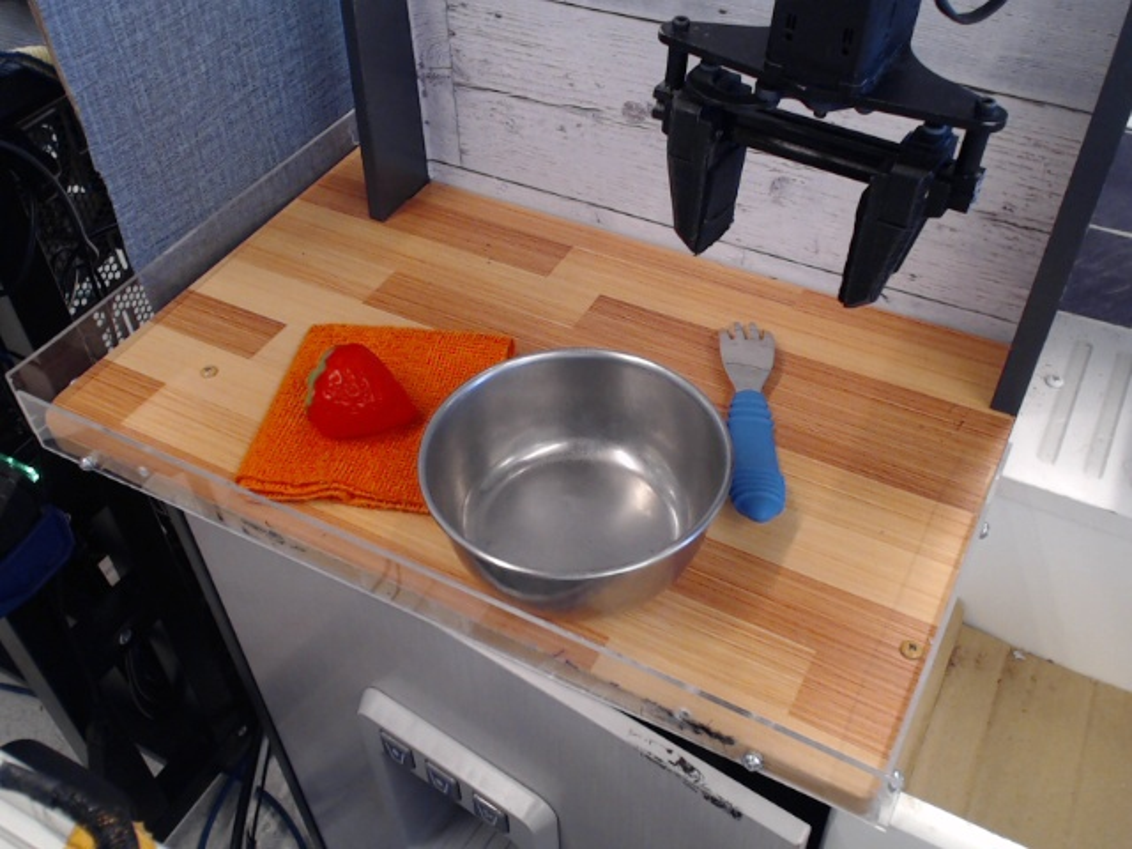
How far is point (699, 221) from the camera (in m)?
0.341
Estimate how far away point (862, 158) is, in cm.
30.7
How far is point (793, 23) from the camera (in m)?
0.289
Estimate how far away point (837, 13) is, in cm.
28.1
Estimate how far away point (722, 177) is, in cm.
34.3
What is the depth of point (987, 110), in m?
0.287
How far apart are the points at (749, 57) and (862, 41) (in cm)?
3.6
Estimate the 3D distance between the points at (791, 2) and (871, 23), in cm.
2.2
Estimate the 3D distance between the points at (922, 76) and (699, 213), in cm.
7.6
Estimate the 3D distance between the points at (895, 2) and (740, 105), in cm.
5.3
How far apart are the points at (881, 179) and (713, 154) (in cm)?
5.5
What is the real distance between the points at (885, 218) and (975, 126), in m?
0.034
